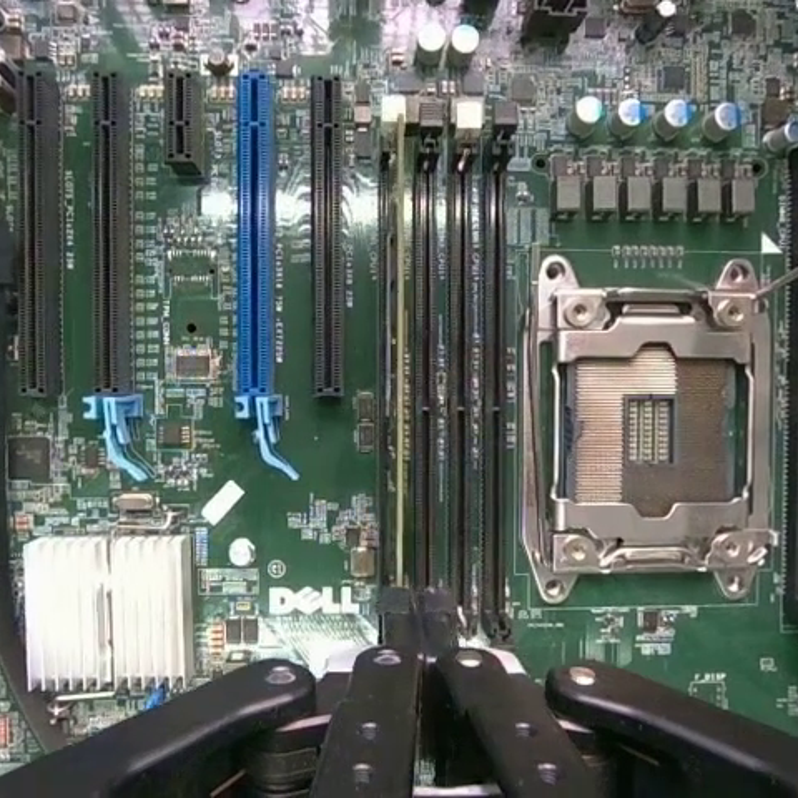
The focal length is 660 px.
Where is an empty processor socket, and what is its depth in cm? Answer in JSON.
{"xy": [645, 429], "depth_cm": 19.5}
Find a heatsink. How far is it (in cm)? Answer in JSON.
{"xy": [108, 607], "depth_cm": 18.4}
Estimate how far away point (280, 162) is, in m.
0.191
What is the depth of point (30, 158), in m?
0.182
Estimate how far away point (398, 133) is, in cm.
17.5
